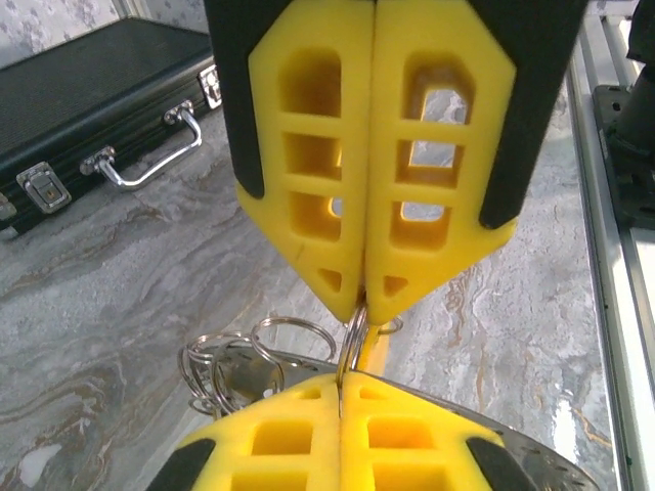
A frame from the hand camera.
[INFO] jaw tip to the black rectangular case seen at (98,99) distance (inches): 15.3
